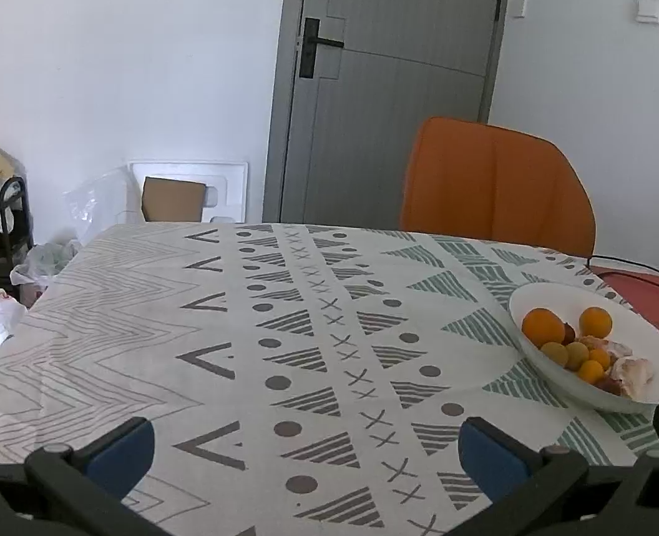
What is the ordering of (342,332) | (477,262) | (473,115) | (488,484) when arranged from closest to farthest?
(488,484)
(342,332)
(477,262)
(473,115)

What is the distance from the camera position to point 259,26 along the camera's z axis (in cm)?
154.6

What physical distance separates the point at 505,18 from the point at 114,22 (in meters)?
1.53

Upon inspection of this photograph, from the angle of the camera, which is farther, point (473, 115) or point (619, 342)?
point (473, 115)

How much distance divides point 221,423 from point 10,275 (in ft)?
5.24

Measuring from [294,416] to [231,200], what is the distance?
1.56 meters

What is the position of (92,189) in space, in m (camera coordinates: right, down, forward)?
(-0.851, -0.300, 1.513)

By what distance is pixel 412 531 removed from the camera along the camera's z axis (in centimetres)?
22.6

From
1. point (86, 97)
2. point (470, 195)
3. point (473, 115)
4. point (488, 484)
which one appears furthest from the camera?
point (473, 115)

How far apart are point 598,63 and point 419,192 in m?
0.90

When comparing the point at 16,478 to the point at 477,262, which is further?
the point at 477,262

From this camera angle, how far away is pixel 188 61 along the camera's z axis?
1.55m

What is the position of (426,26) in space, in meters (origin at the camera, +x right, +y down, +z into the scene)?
(0.388, -0.961, 1.637)

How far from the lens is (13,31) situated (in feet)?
4.35

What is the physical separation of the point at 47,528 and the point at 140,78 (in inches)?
70.62

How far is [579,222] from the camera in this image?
0.92 m

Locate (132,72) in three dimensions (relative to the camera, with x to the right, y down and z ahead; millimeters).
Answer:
(-724, -751, 1523)

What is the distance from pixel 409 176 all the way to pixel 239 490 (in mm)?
703

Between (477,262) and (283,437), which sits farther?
(477,262)

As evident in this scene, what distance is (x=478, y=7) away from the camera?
1.63 m

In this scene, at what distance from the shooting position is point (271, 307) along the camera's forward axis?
418 millimetres

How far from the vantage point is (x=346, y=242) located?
59.1cm

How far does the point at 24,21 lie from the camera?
1321 millimetres
